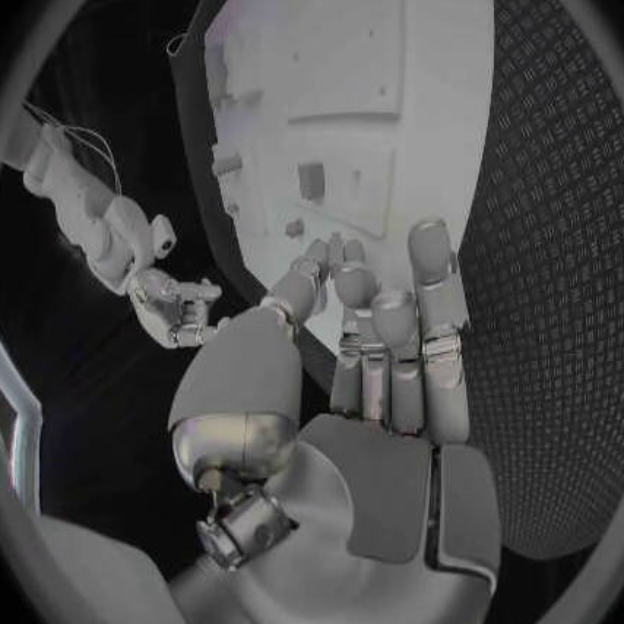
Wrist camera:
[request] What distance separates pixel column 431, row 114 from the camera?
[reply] 0.074m
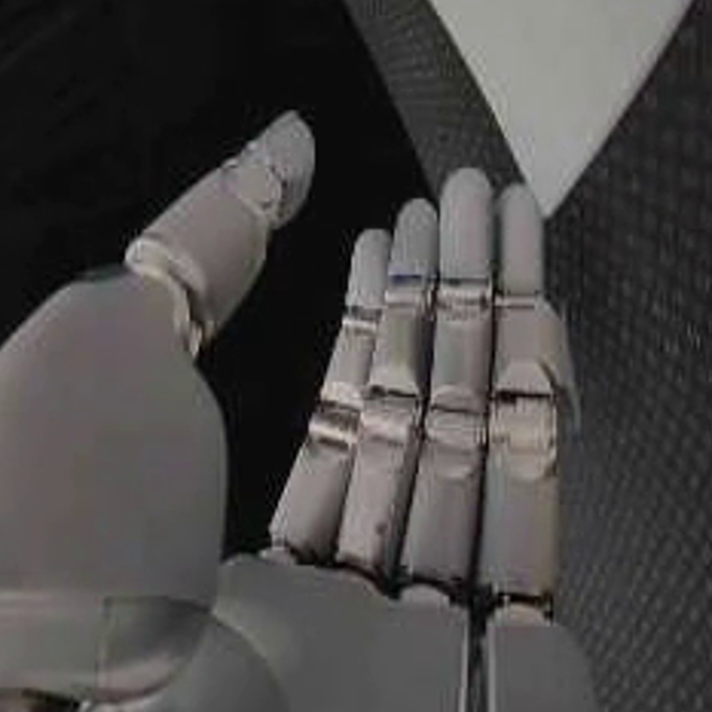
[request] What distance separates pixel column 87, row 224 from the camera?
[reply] 0.750m
